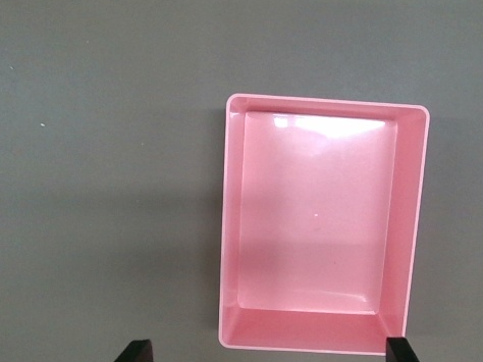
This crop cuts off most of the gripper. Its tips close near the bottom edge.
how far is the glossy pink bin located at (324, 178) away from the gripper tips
Around 42.4 centimeters to the glossy pink bin.
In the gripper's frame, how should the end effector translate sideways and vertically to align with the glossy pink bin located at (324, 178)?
Move 5.6 centimeters to the right and 4.4 centimeters up.
